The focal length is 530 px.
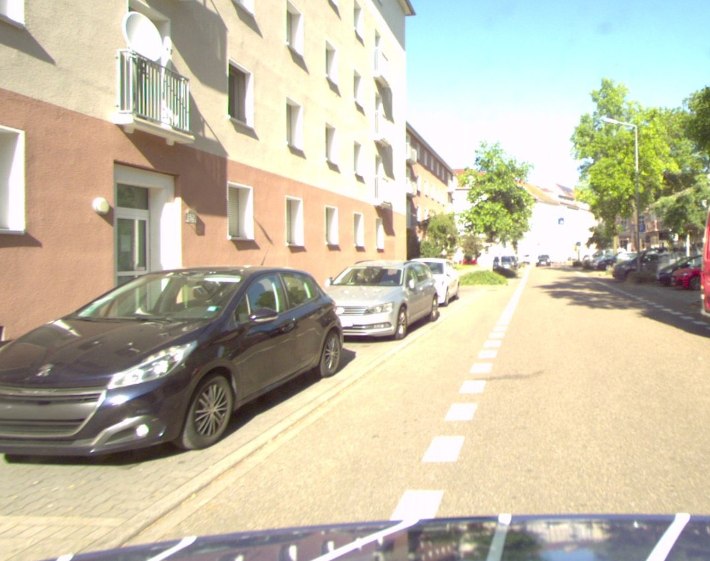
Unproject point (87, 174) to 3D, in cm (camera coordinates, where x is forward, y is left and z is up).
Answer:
(967, 392, 169)

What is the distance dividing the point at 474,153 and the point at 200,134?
18694 mm

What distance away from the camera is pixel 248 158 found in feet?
45.9

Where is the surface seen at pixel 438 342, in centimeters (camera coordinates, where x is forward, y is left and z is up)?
(1035, -171, -122)

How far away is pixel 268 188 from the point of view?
48.7 ft

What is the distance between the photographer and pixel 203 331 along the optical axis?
526 cm

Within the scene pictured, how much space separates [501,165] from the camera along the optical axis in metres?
27.1

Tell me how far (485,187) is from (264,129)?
15434mm

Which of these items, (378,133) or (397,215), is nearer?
(378,133)

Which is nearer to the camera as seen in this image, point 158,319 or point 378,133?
point 158,319

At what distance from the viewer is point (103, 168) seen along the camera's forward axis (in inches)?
391

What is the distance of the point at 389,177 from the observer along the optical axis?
25552 mm

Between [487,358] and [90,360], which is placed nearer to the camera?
[90,360]

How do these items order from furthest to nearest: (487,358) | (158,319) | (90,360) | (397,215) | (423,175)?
(423,175), (397,215), (487,358), (158,319), (90,360)

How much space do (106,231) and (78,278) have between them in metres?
0.92

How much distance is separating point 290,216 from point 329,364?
1012 centimetres

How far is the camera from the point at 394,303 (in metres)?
9.90

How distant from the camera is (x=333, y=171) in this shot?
62.3 feet

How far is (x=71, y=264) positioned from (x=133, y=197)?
242cm

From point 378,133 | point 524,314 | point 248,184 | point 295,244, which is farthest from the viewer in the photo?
point 378,133

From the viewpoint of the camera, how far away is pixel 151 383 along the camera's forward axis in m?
4.55

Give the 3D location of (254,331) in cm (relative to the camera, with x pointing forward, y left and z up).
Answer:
(541, 84, -46)

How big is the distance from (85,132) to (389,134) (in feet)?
56.4
